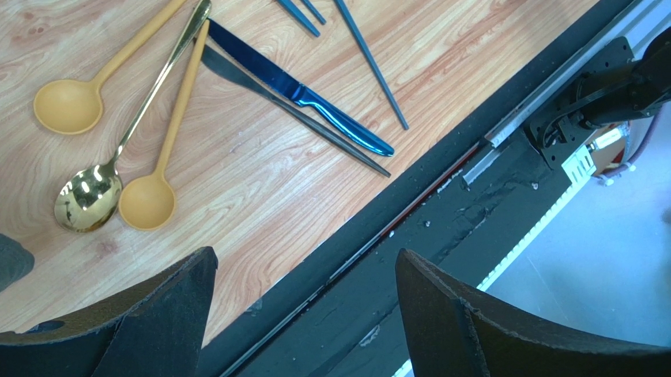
> Okay so which is closer to the fingers, the shiny gold spoon near 85,206 or the dark grey knife near 216,62?
the shiny gold spoon
> Robot, how far forward along the gripper's axis is the blue knife near 290,88 from your fingertips?
215 mm
> What's the lateral misalignment of the blue knife near 290,88 relative to the jaws?
16 mm left
